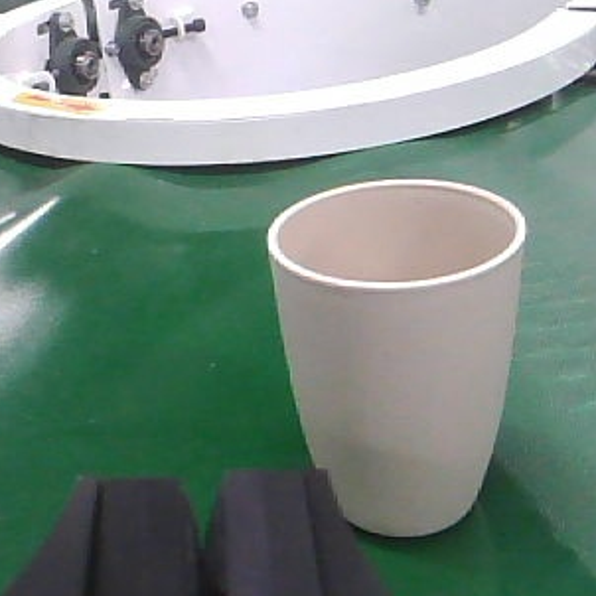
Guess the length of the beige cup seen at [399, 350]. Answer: My estimate is 118 millimetres.
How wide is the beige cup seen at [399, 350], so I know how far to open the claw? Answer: Approximately 68 millimetres.
